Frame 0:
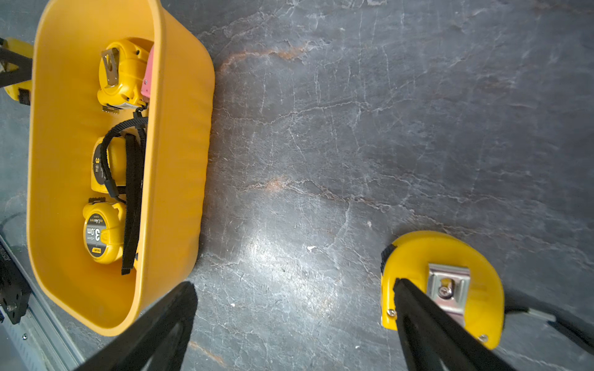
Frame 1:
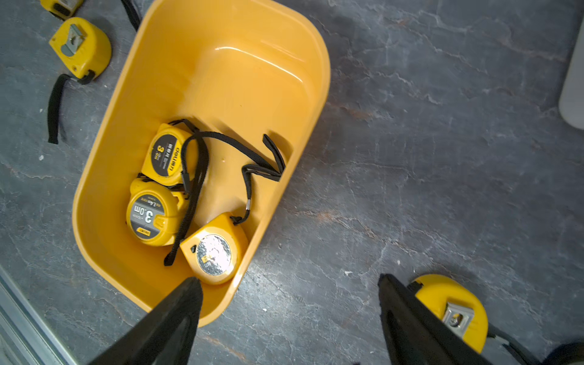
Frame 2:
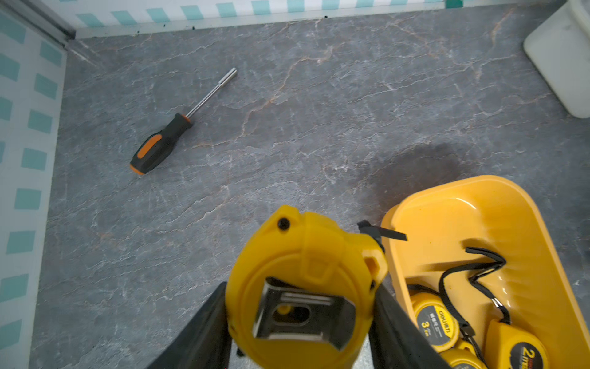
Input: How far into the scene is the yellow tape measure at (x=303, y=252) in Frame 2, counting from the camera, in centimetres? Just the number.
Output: 7.2
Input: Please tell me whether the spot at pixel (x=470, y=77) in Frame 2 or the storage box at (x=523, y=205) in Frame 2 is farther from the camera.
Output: spot at pixel (x=470, y=77) in Frame 2
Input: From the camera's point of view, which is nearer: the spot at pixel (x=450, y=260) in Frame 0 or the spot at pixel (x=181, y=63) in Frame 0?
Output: spot at pixel (x=450, y=260) in Frame 0
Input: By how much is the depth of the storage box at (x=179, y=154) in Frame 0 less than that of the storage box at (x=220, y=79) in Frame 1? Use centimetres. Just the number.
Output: 6.4
